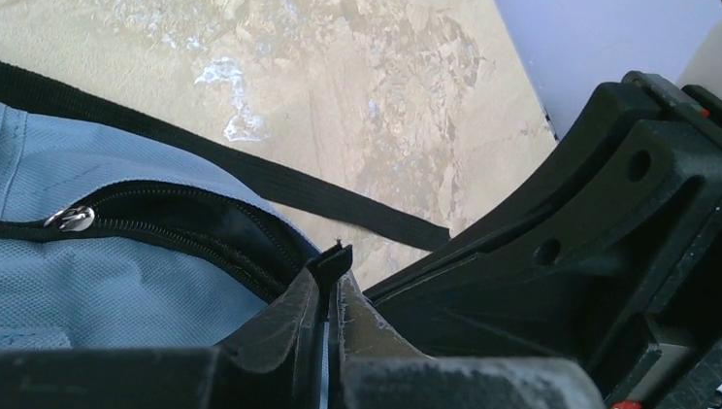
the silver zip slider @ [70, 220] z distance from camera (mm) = 174
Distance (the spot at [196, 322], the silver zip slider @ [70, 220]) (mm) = 72
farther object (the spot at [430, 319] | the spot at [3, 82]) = spot at [3, 82]
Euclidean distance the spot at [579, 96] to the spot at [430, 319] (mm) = 493
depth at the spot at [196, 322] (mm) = 202
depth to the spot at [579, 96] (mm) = 535
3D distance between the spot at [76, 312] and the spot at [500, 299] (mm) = 176
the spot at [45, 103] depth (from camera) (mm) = 203
